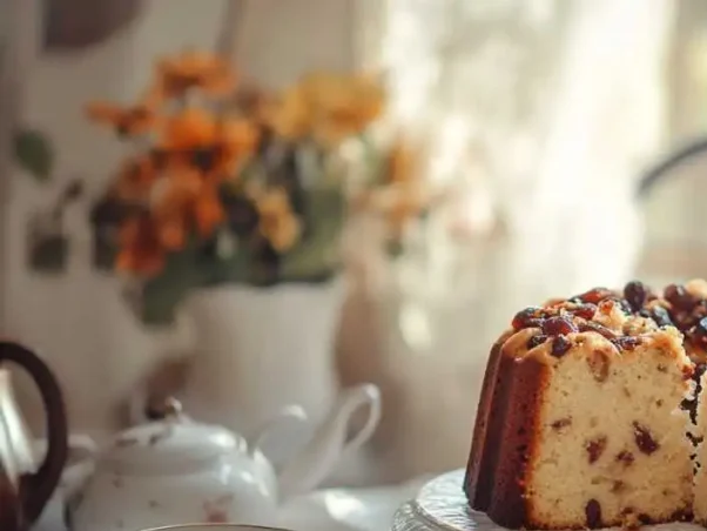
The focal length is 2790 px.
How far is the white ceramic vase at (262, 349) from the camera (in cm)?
168.4
